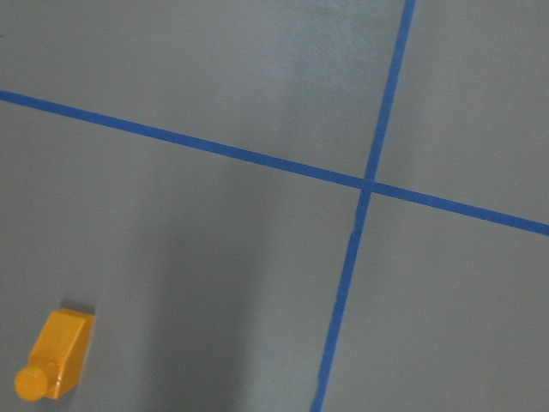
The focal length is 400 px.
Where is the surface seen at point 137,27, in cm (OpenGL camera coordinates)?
(-13.6, 17.5, -39.0)

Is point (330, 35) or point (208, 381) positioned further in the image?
point (330, 35)

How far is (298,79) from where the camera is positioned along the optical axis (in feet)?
1.262

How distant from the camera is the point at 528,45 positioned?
0.386 m

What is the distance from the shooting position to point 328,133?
38.0cm

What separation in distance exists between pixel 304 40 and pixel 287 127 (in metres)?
0.088

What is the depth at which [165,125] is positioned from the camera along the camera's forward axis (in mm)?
382

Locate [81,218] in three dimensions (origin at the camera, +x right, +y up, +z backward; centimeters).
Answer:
(-18.4, -1.3, -37.6)

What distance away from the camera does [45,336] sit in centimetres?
33.9

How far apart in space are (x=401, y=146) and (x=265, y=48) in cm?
16.3

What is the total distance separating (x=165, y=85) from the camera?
38.5cm

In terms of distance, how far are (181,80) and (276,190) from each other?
0.467 ft

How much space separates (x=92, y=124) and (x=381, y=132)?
27.8 centimetres

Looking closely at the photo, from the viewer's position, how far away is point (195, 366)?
0.364m

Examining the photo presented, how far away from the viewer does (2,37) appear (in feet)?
1.277

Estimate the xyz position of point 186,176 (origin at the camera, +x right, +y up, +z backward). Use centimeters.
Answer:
(-8.5, 2.7, -37.8)

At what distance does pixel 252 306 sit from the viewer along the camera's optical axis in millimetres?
369

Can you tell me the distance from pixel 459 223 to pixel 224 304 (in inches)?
9.18

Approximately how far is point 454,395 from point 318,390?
124mm
